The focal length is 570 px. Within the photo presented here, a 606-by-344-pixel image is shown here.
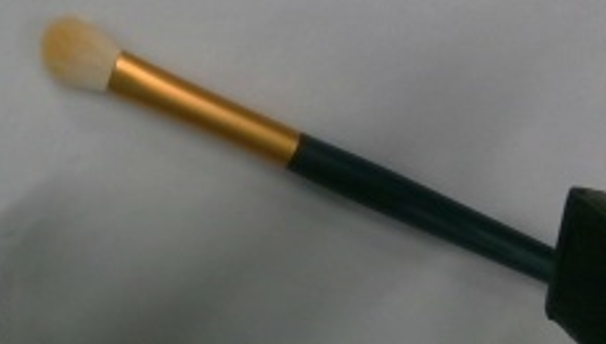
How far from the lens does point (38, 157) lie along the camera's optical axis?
0.101 m

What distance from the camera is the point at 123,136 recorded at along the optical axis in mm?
105

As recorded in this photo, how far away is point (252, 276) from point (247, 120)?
0.030 meters

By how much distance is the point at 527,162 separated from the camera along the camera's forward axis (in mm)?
124

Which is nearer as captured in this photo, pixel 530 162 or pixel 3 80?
pixel 3 80

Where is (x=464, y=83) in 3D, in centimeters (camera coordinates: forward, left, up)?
(12.1, -3.2, 1.8)

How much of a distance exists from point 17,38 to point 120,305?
0.177ft

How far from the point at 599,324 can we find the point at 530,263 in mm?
42

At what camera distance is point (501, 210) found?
0.123m

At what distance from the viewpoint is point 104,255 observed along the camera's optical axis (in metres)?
0.104

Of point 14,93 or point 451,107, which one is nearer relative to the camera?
point 14,93

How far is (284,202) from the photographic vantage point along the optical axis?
112 millimetres

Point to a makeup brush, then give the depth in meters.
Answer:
(207, 109), 0.103 meters

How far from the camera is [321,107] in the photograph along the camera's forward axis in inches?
4.49

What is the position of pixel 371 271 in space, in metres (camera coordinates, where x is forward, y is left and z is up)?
(0.116, -0.013, -0.019)

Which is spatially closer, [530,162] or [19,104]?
[19,104]

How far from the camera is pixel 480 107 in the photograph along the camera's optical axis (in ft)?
0.400

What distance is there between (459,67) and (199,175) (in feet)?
0.185
